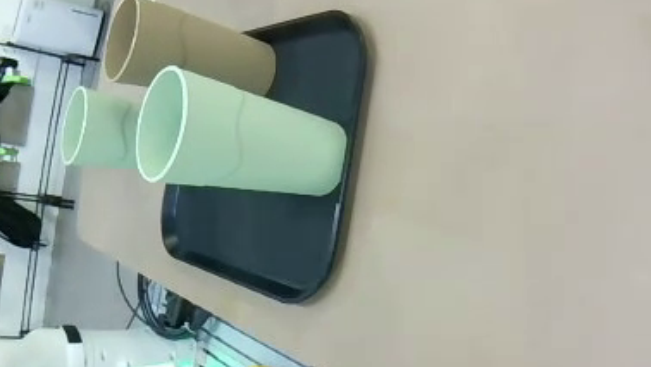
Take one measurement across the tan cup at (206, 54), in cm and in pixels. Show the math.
Actual span ≈ 16.9 cm
Endpoints: (109, 35), (275, 68)
Apparent span = √((275 - 109)² + (68 - 35)²) = 169 px
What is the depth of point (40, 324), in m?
4.29
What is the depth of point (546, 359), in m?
0.34
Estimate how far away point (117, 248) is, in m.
0.94
